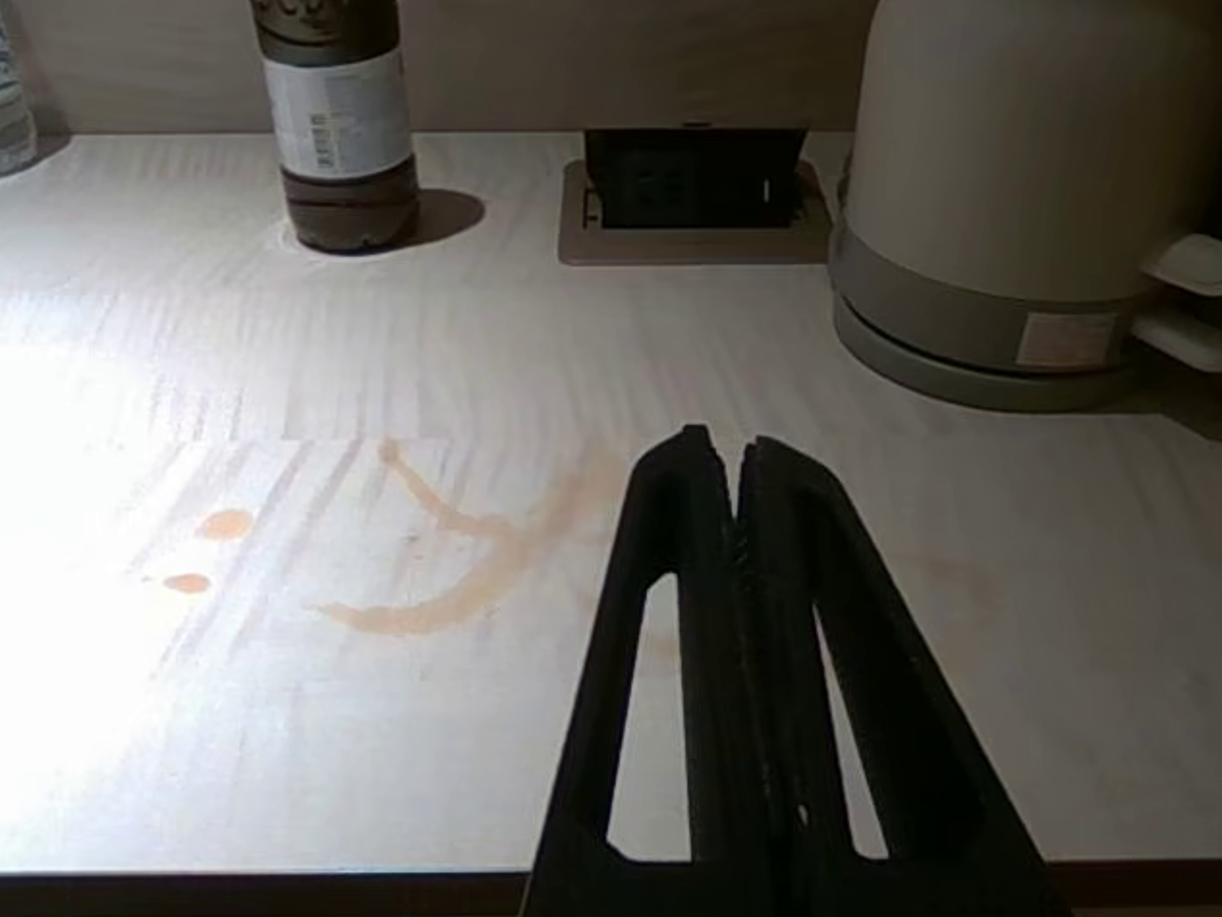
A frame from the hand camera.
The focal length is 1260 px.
> Along the viewing direction, how far away is the kettle located at <1055, 66>? I need it in mm. A rough figure will do. Leave out the unit.
421
> What does the white tag located at <342, 134> measure across? I need it in mm. A rough figure will do. Leave out the unit.
60
> How much distance separates the camera from the white tag located at <342, 134>? I need it in mm. A rough figure will do. Leave out the unit.
568
